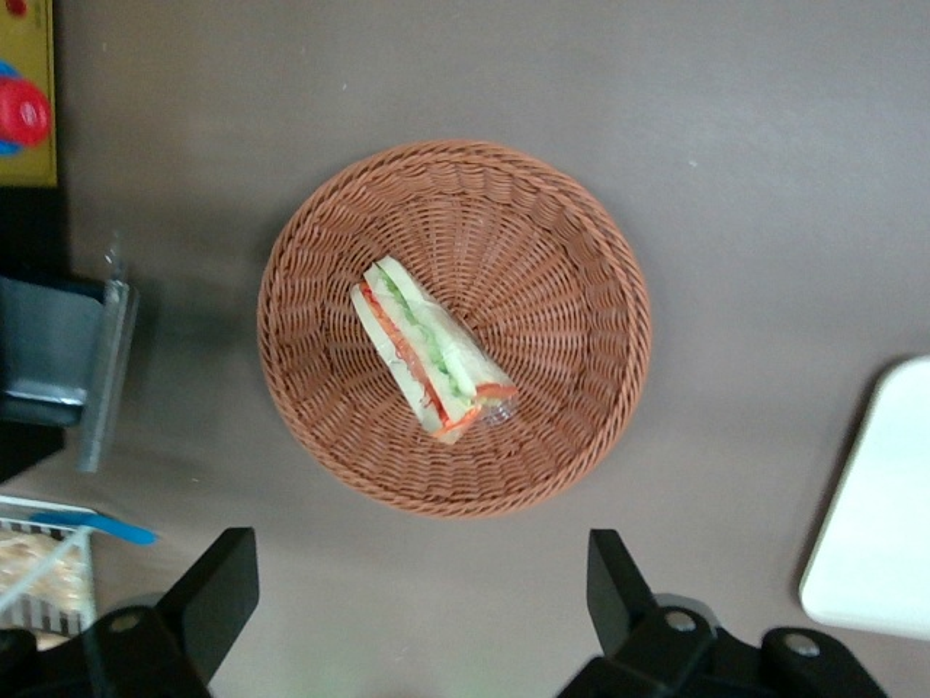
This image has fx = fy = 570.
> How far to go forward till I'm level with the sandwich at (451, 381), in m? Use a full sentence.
The gripper's remaining advance to be level with the sandwich at (451, 381) is 0.203 meters.
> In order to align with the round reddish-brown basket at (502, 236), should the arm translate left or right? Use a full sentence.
With the gripper as reference, the round reddish-brown basket at (502, 236) sits to the right.
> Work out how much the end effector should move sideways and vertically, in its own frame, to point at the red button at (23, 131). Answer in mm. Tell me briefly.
You'd move 281 millimeters to the left and 164 millimeters up.
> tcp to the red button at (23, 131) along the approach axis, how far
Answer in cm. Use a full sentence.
The gripper's remaining advance to be level with the red button at (23, 131) is 24.1 centimeters.
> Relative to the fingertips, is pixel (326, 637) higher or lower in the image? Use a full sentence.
In the image, pixel (326, 637) appears lower than the fingertips.
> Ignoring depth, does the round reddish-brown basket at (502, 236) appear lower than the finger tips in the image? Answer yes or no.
No.
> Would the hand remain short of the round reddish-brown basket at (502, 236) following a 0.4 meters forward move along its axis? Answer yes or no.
No.
